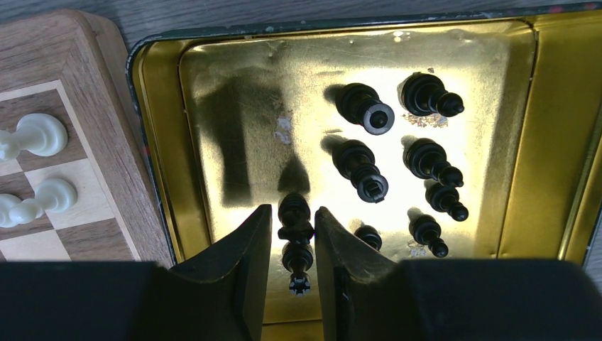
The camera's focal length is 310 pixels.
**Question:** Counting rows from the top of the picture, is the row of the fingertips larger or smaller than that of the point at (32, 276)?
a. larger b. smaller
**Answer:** b. smaller

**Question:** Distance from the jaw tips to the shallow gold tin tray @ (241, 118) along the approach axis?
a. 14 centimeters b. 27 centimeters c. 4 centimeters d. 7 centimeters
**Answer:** c. 4 centimeters

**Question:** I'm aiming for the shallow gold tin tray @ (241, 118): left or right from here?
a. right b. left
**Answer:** b. left

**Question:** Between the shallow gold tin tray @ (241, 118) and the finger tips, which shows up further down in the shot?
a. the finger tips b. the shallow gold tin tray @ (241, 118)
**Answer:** a. the finger tips

